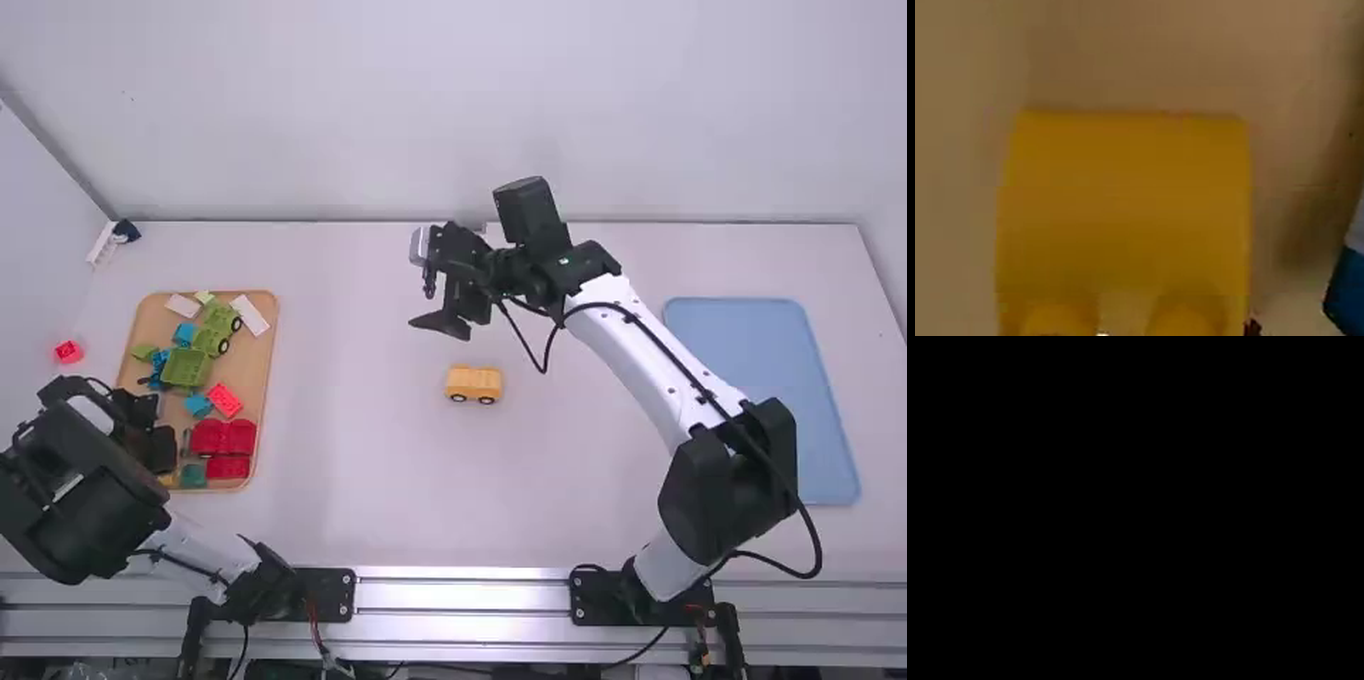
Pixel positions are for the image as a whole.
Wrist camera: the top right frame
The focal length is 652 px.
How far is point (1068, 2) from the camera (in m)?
0.089
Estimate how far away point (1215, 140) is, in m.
0.087
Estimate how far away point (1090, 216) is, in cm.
8.2
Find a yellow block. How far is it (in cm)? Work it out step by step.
Position in the image: (1123, 202)
Opposite edges: (999, 320), (1244, 325)
Size in the image = sqrt((1244 - 999)**2 + (325 - 320)**2) = 245 px
True size ~ 3.1 cm
Depth = focal length * true size / size in the image = 652 * 3.1 / 245 = 8.2 cm
